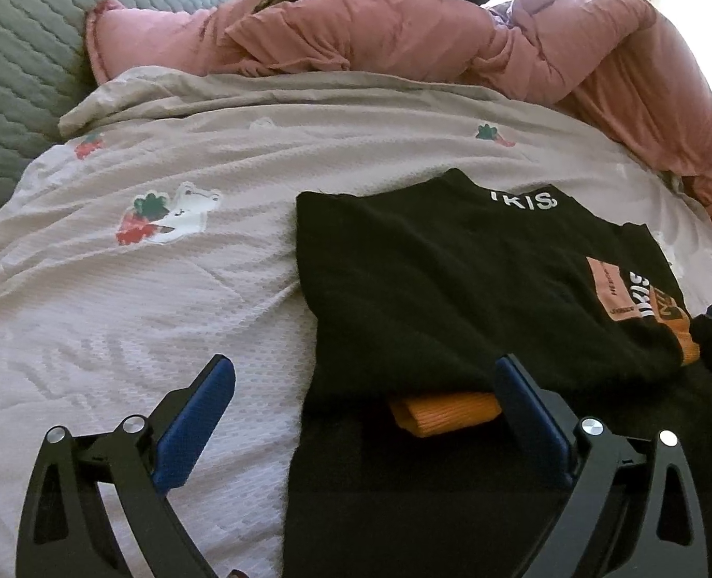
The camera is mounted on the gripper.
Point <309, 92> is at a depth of 39.7 cm.
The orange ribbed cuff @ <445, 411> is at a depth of 13.0 cm.
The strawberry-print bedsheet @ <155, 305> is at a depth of 17.4 cm.
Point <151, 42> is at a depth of 36.0 cm.
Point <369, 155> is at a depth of 30.5 cm.
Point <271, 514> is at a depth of 10.6 cm.
